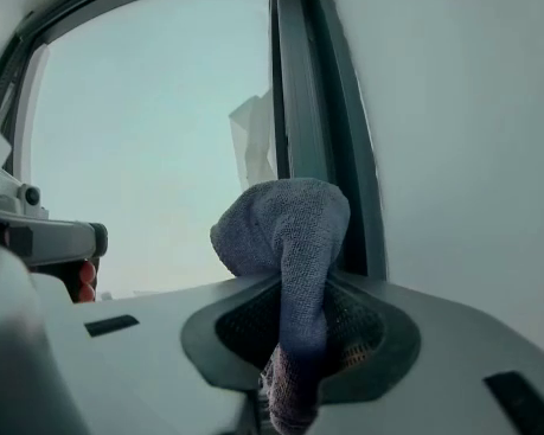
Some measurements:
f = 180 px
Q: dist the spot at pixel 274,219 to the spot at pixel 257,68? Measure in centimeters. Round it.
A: 33 centimeters or so.
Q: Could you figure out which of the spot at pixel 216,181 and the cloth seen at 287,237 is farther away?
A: The spot at pixel 216,181, it's more distant.
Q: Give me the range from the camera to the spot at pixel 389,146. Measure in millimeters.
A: Its depth is about 103 millimeters.
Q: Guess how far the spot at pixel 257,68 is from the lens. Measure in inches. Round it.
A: Somewhere near 11 inches.
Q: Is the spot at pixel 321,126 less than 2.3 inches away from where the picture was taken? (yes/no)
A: no
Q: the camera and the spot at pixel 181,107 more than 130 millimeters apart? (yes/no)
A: yes
